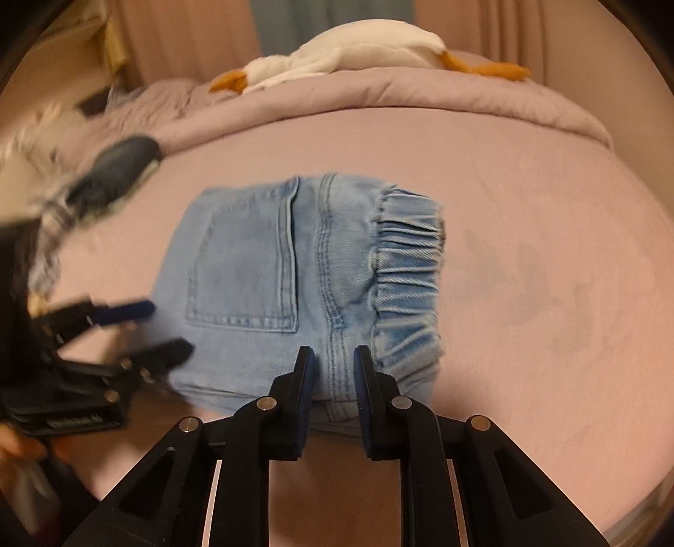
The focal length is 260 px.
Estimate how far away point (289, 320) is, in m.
0.14
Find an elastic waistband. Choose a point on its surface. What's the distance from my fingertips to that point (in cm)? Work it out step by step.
Where the fingertips would meet: pixel (337, 361), depth ~ 12.9 cm
Elastic waistband: pixel (408, 269), depth ~ 12.5 cm
Ahead = object depth - fingertip depth = 12.5 - 12.9 = -0.4 cm
Right of the fingertips ~ 3.5 cm
Down from the fingertips ~ -4.6 cm
Straight-line distance = sqrt(ahead**2 + right**2 + down**2) = sqrt((-0.4)**2 + 3.5**2 + (-4.6)**2) = 5.8 cm
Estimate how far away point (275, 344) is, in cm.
14.1
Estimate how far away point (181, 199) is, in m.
0.33
